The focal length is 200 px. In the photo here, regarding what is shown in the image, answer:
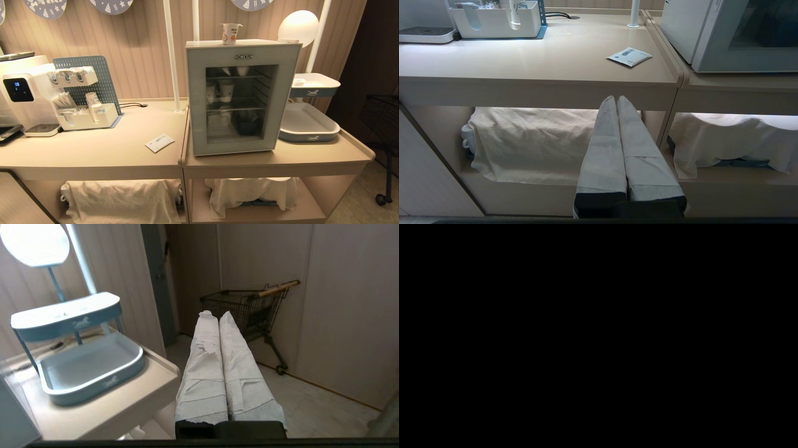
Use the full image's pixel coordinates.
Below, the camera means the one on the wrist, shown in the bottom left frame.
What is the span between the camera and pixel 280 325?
1886 millimetres

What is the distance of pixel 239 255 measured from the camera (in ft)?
6.105

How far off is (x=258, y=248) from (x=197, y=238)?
2.344 feet

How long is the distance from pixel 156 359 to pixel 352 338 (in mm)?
1485

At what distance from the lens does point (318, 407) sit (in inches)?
66.85

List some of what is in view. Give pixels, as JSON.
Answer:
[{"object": "dark wire shopping cart", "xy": [249, 308]}]

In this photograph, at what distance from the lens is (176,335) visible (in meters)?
3.014

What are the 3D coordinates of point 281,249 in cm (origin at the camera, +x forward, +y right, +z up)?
(158.4, 64.0, 68.8)

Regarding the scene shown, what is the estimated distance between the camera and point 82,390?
654 mm

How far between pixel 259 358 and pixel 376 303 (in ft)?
3.722

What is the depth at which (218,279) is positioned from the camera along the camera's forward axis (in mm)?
2149

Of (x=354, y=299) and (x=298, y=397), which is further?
(x=298, y=397)

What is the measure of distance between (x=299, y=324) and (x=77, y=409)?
67.23 inches

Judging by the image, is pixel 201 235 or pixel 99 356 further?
pixel 201 235

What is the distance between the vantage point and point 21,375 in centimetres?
81.9

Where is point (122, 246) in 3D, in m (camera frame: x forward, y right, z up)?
(1.160, -0.450, 0.521)

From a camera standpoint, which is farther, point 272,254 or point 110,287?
point 272,254

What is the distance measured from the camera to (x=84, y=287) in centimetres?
106.6
